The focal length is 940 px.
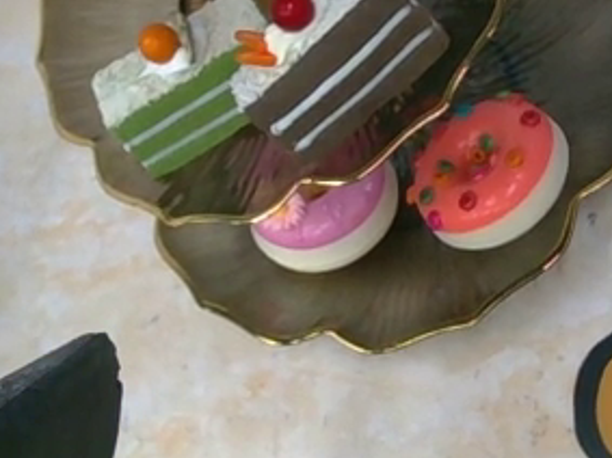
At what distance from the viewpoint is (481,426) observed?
0.383 metres

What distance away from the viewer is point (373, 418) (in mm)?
406

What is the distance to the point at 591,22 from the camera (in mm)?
397

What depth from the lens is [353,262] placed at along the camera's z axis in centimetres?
41.6

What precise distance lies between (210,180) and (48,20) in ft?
0.352

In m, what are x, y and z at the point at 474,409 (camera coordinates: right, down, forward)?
(0.071, 0.075, 0.387)

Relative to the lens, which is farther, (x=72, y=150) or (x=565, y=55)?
(x=72, y=150)

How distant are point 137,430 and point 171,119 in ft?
0.630

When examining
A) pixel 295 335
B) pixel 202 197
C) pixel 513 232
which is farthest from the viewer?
pixel 295 335

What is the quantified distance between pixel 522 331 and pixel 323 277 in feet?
0.297

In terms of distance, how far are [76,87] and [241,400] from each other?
0.162m

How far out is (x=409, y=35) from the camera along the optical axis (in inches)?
11.39

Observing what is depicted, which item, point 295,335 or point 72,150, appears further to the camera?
point 72,150

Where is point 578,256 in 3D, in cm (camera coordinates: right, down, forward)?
(11.7, 1.2, 39.1)

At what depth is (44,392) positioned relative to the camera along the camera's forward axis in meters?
0.121

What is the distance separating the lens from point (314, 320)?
40.3 cm

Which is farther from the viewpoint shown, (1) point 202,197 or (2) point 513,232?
(2) point 513,232

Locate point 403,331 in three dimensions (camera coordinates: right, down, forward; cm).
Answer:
(4.1, 4.2, 38.3)

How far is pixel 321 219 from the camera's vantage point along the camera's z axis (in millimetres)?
403

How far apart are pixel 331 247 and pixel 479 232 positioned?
0.068 meters

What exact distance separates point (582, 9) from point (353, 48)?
0.530 ft

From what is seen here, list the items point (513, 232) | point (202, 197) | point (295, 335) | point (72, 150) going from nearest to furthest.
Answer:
point (202, 197)
point (513, 232)
point (295, 335)
point (72, 150)

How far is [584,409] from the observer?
14.31 inches
